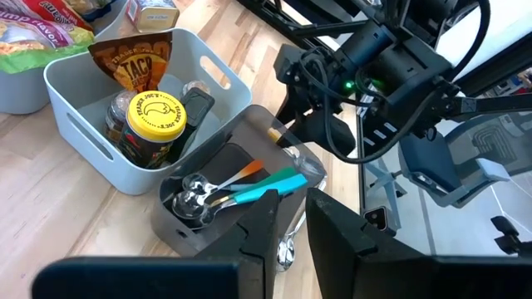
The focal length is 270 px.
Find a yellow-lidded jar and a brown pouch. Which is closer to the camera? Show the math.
Yellow-lidded jar: at (155, 119), depth ≈ 22.8 cm
Brown pouch: at (131, 58), depth ≈ 27.1 cm
Compare the depths: 22.8 < 27.1
Closer: yellow-lidded jar
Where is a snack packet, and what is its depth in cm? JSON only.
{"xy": [37, 41], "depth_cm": 23.1}
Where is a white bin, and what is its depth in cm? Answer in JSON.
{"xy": [81, 88], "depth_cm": 28.1}
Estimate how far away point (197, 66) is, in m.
0.386
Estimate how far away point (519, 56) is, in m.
3.337
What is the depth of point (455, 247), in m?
2.243
